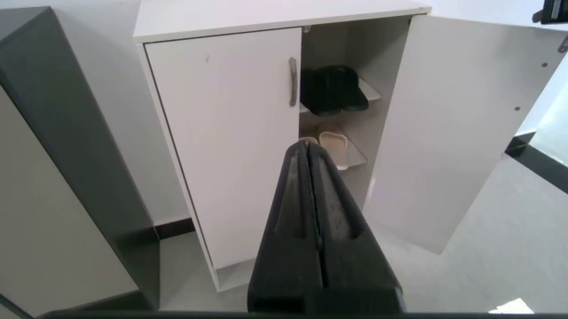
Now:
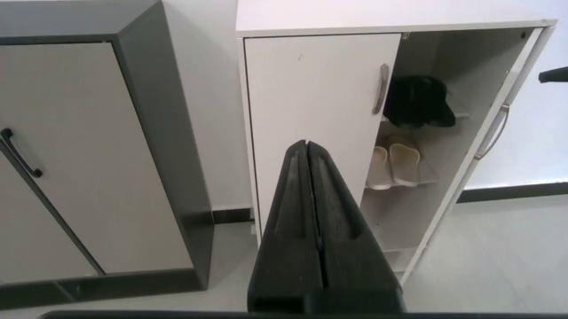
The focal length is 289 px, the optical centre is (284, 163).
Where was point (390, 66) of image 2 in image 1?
[297, 58]
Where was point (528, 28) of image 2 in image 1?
[410, 16]
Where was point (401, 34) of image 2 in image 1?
[301, 27]
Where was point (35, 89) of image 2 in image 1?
out of view
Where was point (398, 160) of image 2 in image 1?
[327, 147]
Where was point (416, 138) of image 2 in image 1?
[342, 124]
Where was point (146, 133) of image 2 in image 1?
[53, 156]
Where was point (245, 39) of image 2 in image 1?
[145, 44]
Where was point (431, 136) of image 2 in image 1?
[354, 121]
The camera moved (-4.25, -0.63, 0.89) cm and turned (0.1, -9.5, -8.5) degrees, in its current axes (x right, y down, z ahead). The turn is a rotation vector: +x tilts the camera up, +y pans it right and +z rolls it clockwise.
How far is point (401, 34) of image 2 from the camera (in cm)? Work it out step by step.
Match in image 1: (301, 27)
Lens distortion: small
Corrected for the turn = (301, 27) rotated by (-0.1, 9.5, 8.5) degrees = (371, 31)
Shift in x = 371 - 401 = -30 px
Pixels from centre = 371 - 284 = 87 px
Depth = (focal length · move right - pixels from centre · move ahead) / shift = (289 · (-4.25) - 87 · 0.89) / (-30) = (-1228.25 - 77.43) / (-30) = -1305.68 / (-30) = 43.5 cm
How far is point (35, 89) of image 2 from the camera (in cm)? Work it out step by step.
Match in image 1: out of view, so can't triangulate
Depth ≈ 42.6 cm
